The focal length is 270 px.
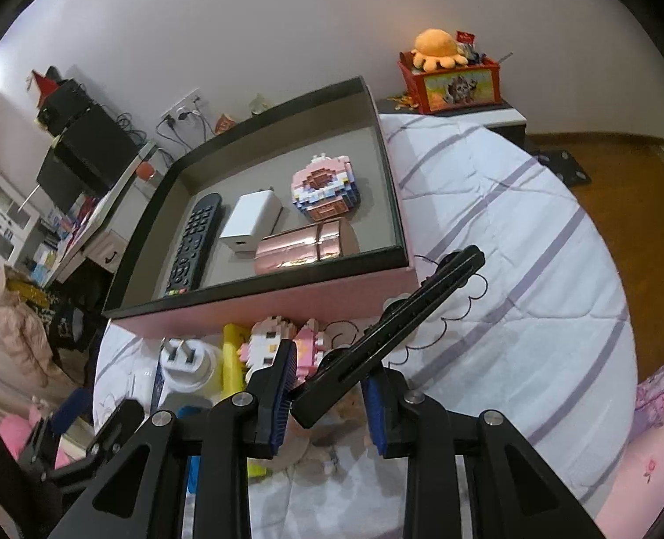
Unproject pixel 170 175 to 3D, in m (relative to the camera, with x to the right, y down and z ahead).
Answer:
(-0.220, -0.131, 0.308)

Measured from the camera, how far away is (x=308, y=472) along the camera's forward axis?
0.120 meters

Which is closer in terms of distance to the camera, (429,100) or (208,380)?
(208,380)

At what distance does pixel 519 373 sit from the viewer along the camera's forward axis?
0.106m

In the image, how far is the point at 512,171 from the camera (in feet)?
0.547

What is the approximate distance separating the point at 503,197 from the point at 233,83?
1.105m

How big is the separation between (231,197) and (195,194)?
97 mm

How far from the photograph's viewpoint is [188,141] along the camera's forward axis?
40.63 inches

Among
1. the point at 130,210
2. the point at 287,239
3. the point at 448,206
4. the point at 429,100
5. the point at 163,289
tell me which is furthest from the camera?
the point at 130,210

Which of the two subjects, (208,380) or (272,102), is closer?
(208,380)

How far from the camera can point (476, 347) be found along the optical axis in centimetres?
12.3

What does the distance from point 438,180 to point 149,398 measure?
0.299 meters

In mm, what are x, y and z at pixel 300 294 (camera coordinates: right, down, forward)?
(-16, 12, 136)

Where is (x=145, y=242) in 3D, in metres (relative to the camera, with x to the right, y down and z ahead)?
(-0.218, -0.034, 0.261)

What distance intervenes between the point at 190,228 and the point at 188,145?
1088 mm

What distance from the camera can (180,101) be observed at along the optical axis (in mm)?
864

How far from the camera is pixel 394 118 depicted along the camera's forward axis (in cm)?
26.0

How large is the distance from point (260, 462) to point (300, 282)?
10.4 centimetres

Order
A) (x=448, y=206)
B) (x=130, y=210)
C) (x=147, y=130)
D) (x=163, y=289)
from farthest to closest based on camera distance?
1. (x=147, y=130)
2. (x=130, y=210)
3. (x=163, y=289)
4. (x=448, y=206)

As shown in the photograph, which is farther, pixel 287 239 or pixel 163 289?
pixel 163 289

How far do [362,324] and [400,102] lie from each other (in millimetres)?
1002

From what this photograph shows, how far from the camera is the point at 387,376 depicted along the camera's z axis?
8.7cm

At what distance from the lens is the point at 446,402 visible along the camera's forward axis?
4.52 inches
